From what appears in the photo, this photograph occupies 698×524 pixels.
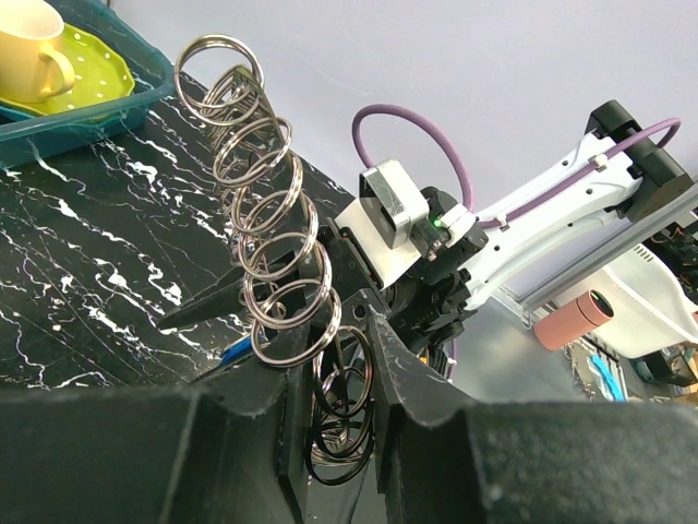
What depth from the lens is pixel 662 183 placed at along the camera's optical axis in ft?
1.203

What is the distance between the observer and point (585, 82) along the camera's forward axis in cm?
63.1

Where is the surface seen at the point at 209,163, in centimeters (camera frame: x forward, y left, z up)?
(66.1, 21.9, 16.0)

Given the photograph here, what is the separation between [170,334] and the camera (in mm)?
470

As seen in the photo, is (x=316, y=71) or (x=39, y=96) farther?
(x=316, y=71)

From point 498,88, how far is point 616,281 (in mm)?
443

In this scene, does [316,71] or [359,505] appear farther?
[316,71]

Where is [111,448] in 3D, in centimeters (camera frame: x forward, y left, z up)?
(3.2, 1.8, -1.4)

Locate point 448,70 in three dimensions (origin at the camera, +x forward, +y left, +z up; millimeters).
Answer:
(676, -157, 312)

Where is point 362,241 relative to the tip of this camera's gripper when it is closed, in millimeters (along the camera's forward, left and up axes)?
(137, -10, 36)

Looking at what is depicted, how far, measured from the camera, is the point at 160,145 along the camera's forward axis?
0.630 m

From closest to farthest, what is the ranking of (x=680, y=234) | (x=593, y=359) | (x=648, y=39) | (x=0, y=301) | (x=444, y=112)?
(x=0, y=301) < (x=648, y=39) < (x=444, y=112) < (x=593, y=359) < (x=680, y=234)

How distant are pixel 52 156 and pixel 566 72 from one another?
719mm

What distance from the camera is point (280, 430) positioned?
0.068m

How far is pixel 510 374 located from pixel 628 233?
0.317m

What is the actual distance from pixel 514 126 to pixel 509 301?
0.352m

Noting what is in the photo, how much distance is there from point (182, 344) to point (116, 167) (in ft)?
0.886

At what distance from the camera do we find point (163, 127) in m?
0.655

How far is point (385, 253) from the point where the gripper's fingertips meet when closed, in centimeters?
13.4

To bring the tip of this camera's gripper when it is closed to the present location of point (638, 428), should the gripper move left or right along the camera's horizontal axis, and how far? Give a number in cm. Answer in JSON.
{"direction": "right", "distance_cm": 2.5}

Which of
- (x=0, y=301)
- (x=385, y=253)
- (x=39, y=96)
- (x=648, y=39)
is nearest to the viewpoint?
(x=385, y=253)

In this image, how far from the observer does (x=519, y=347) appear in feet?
2.613

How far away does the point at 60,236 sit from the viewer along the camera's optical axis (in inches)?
18.49

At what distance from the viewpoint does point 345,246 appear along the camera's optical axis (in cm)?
27.9

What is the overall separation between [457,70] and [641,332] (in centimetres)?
68.5

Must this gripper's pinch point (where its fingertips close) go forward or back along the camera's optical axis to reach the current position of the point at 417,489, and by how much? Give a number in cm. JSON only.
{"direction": "back", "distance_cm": 9.2}

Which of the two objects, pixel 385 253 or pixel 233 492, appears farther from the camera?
pixel 385 253
